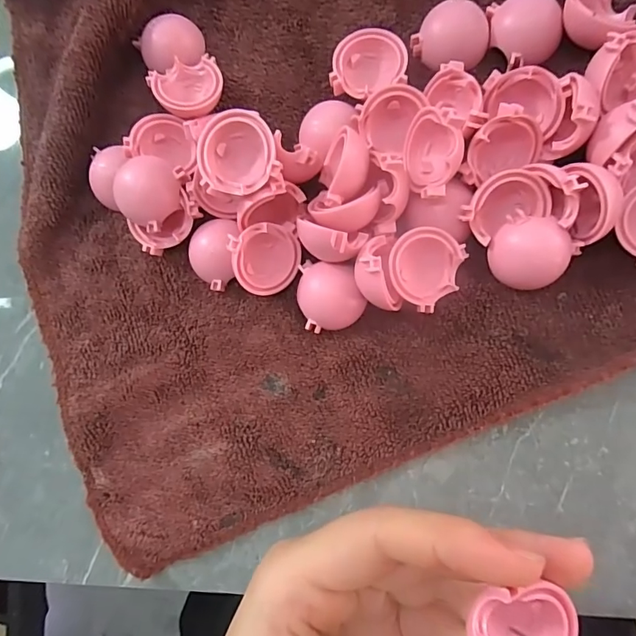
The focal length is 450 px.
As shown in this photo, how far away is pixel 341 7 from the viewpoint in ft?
0.668

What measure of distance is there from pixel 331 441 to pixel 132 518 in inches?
3.62

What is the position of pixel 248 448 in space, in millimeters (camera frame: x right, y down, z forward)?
(-29, 54, 188)

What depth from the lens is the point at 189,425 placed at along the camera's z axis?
7.67 inches

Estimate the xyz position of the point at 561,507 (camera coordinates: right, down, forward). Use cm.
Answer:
(9.4, 7.4, 17.5)

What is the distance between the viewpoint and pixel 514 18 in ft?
0.605

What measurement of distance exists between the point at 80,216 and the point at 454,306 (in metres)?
0.175

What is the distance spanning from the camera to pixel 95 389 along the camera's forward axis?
0.202 meters

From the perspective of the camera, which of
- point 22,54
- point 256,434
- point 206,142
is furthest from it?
point 22,54

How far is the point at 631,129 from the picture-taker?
155mm

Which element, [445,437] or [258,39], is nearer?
[445,437]

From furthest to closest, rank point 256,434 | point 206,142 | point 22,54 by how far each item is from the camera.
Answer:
1. point 22,54
2. point 256,434
3. point 206,142

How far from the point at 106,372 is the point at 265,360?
0.073m

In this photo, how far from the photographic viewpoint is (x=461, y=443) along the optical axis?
7.19 inches

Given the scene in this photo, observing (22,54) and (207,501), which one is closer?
(207,501)

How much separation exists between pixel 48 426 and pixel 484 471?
0.194 meters

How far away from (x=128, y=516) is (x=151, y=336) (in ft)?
0.255

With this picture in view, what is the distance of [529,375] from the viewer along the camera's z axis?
0.177 m

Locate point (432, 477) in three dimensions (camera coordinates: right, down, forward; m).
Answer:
(0.046, 0.065, 0.183)

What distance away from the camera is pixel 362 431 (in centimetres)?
18.4

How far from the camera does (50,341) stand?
0.209 m

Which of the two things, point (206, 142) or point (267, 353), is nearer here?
point (206, 142)

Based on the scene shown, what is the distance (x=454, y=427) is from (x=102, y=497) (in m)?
0.154
